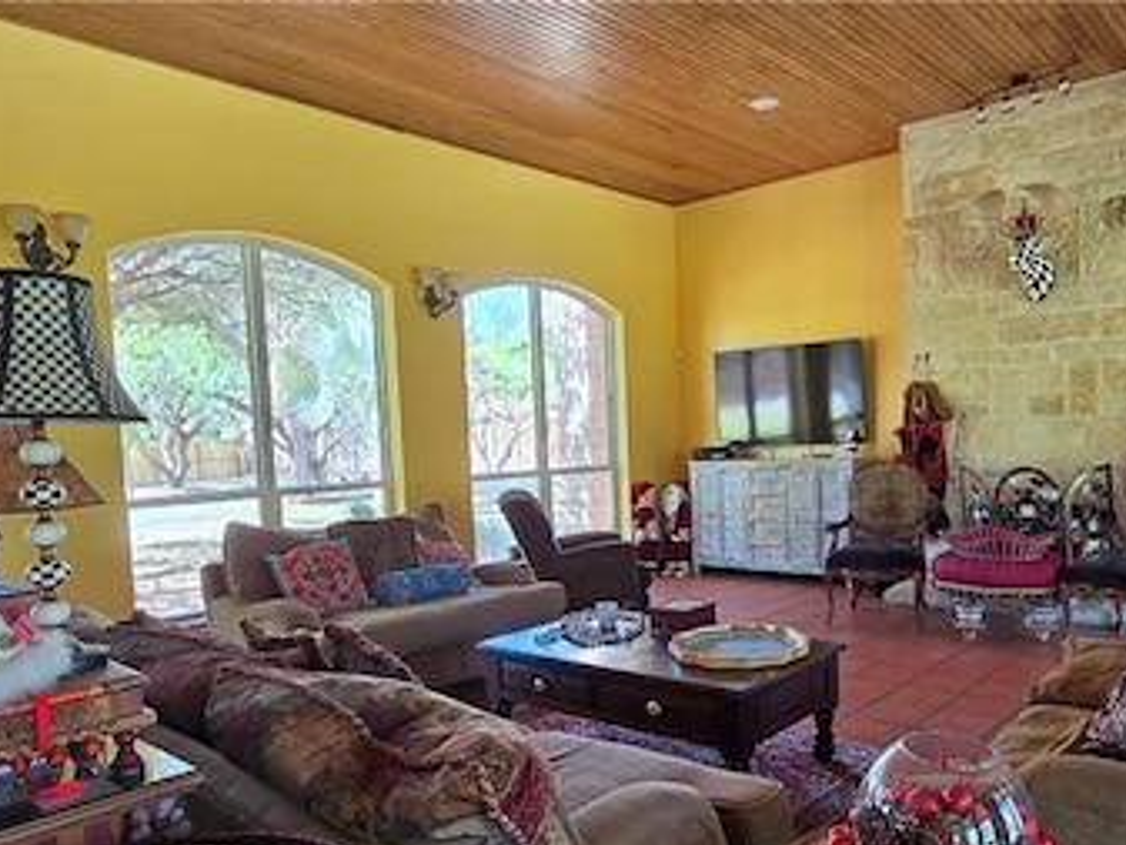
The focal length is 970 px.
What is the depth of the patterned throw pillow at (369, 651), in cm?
220.5
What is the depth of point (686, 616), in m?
3.623
